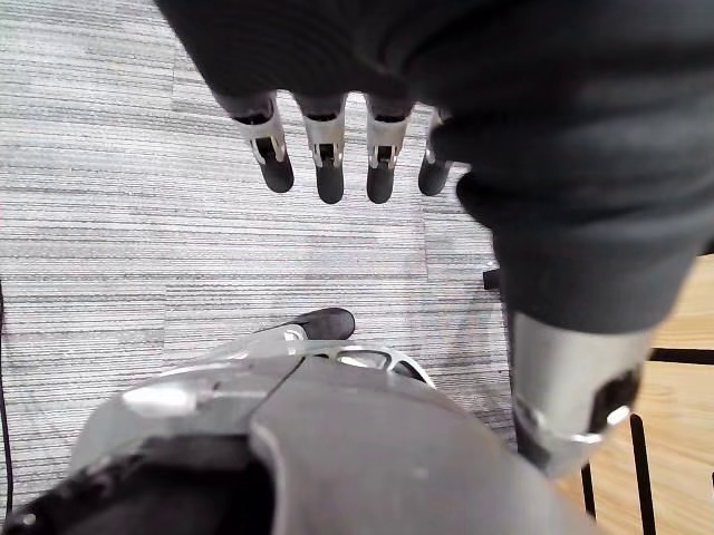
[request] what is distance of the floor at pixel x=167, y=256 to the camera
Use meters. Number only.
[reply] 0.540
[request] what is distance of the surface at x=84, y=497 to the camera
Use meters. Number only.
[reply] 0.088
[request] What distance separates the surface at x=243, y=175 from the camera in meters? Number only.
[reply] 0.588
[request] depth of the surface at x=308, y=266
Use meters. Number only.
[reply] 0.593
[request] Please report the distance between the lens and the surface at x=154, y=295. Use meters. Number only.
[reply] 0.528
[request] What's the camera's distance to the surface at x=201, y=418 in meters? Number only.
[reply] 0.118
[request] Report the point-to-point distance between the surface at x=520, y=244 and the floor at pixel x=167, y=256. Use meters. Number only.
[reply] 0.591
